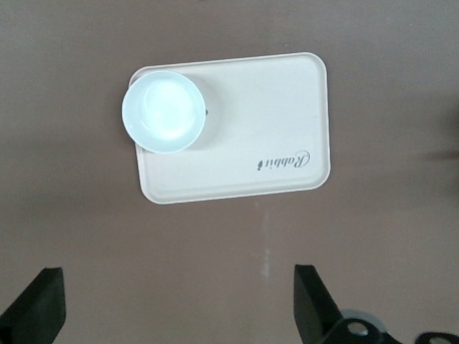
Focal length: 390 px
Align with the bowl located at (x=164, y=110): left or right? Left
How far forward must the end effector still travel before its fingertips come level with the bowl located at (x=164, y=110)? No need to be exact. 17 in
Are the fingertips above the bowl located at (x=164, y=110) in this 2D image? No
